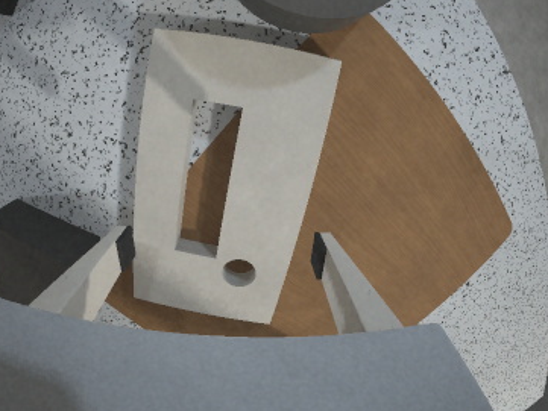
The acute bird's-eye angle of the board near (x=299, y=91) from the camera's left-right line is 77°.
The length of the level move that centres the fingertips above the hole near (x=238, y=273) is 6.3 cm.
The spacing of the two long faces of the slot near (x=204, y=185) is 3.1 cm.
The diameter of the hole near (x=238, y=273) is 2.5 cm.
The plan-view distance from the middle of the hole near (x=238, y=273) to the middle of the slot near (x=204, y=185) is 7.2 cm.
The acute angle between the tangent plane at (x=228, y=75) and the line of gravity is 90°.
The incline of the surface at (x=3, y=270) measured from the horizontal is 0°.
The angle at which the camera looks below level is 67°.
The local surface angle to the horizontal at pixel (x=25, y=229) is 90°.
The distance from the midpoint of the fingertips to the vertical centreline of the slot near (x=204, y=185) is 1.9 cm.
